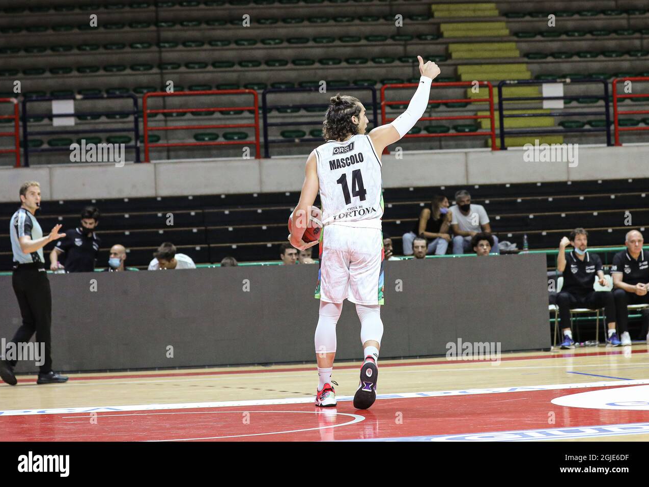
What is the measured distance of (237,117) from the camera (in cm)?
1758

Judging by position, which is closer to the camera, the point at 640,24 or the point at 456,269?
the point at 456,269

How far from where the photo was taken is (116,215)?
44.6 feet

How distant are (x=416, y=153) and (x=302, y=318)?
623 cm

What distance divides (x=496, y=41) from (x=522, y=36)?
69 centimetres

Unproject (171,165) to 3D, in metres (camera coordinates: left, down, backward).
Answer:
(2.72, -1.38, -14.14)

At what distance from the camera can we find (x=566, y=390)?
502 centimetres

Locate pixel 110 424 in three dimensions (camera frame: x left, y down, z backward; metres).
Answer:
(1.14, 0.96, -4.24)

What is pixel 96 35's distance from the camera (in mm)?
19054

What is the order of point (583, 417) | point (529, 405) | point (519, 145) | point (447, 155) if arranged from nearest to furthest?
point (583, 417)
point (529, 405)
point (447, 155)
point (519, 145)

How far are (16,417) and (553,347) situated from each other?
6.52m

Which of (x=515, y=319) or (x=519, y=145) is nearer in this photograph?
(x=515, y=319)

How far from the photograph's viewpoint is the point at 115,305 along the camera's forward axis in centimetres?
896

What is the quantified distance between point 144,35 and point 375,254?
16.1 meters

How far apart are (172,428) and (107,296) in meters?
5.33

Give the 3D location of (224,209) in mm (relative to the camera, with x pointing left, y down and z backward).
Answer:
(1718, -583, -13739)

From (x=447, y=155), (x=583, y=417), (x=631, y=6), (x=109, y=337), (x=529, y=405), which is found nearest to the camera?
(x=583, y=417)

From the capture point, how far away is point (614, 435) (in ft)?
10.1

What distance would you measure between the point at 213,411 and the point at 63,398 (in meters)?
1.95

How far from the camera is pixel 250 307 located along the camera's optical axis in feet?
29.7

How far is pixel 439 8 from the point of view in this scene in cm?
2000

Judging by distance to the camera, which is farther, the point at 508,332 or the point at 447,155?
the point at 447,155

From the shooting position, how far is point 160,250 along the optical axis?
30.1ft
